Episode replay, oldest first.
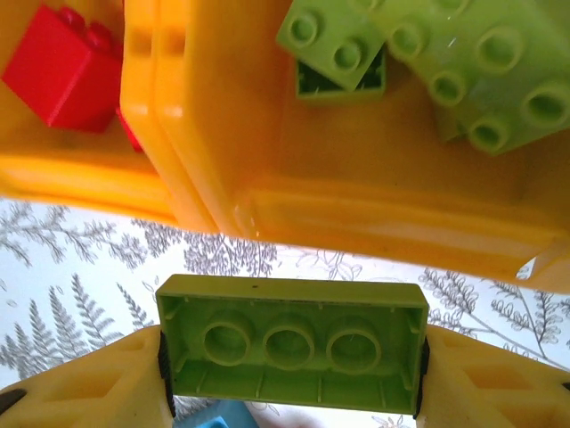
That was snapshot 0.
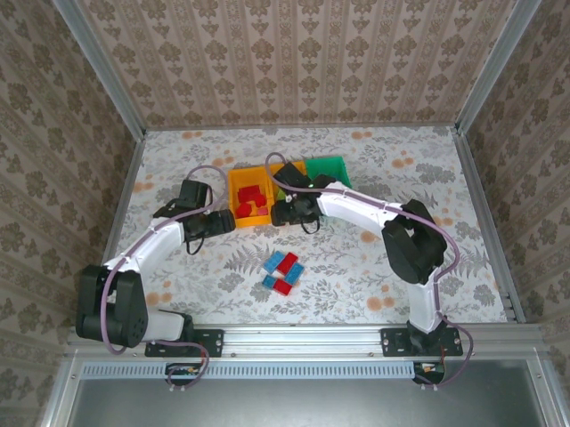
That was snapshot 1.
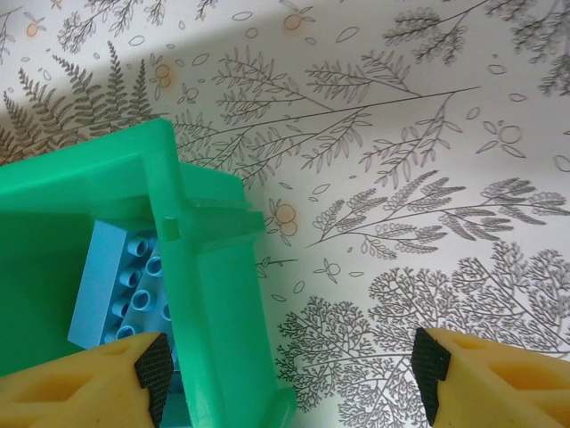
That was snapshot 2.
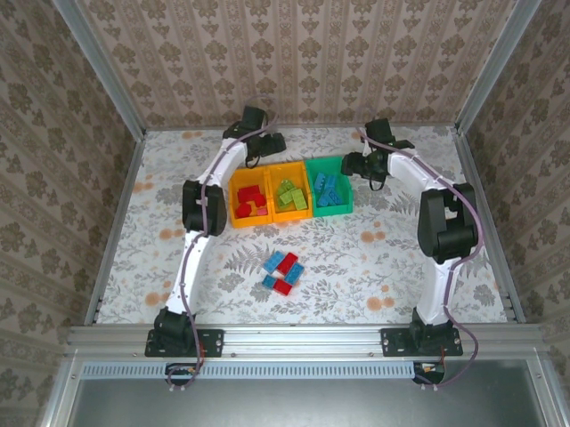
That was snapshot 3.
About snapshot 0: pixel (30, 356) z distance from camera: 210 mm
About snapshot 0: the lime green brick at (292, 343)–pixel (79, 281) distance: 159 mm
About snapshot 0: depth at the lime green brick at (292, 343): 89 mm
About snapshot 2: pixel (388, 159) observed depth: 163 mm
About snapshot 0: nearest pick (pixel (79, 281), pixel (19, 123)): pixel (19, 123)
